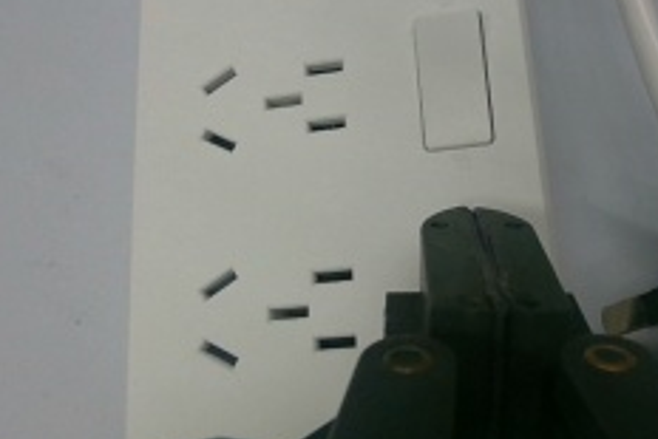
Q: Would pushing the power strip to the left, as seen from the camera, move it toward the rectangular switch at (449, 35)?
A: no
Q: Which of the rectangular switch or the power strip could be slid right, as the camera sees it, without getting any closer to the other?
A: the rectangular switch
